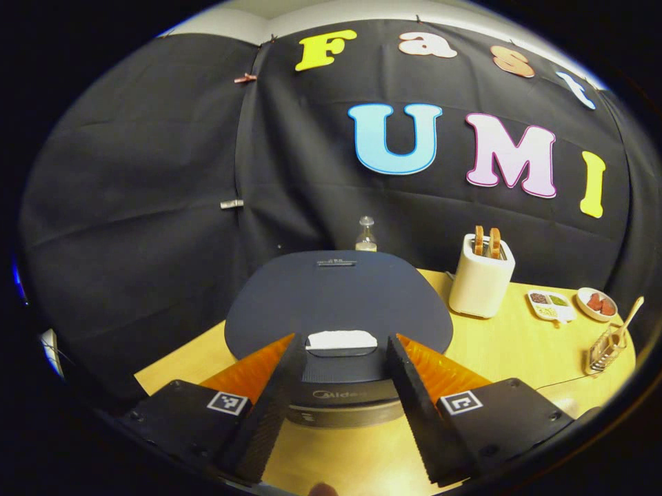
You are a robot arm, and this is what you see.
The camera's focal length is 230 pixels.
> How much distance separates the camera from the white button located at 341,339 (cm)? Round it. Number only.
16
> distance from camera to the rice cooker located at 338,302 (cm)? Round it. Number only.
21
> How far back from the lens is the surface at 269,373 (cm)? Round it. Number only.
10
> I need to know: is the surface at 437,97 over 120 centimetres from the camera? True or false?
False.
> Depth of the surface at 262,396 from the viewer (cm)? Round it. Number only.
8
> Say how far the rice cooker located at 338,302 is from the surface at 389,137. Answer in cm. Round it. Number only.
69
